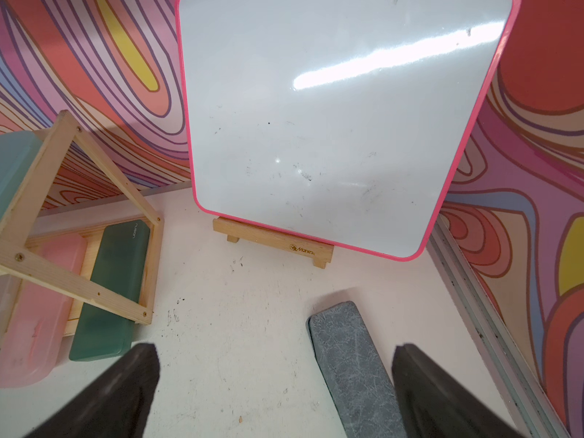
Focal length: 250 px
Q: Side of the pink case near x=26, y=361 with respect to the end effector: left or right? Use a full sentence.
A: To reach the pink case near x=26, y=361, the hand has to go left.
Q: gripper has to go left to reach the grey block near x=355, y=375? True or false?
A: false
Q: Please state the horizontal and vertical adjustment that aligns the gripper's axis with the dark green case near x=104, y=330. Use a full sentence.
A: To center the dark green case near x=104, y=330 on the tool axis, the gripper moves 9.4 inches to the left and 7.4 inches down.
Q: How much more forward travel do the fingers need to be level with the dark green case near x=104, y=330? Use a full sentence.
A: The along-axis distance from the fingertips to the dark green case near x=104, y=330 works out to 6.7 inches.
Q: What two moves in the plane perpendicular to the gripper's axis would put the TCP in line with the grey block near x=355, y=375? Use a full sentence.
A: To line the gripper up with the grey block near x=355, y=375 in its own frame, it should move 3.5 inches to the right and 7.7 inches down.
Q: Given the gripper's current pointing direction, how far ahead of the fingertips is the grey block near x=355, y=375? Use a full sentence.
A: Along where the gripper points, the separation between its tips and the grey block near x=355, y=375 is 4.8 inches.
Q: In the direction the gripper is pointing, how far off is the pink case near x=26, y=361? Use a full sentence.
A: Ignoring sideways offset, the pink case near x=26, y=361 is ahead of the fingertips along the approach axis by 6.0 inches.
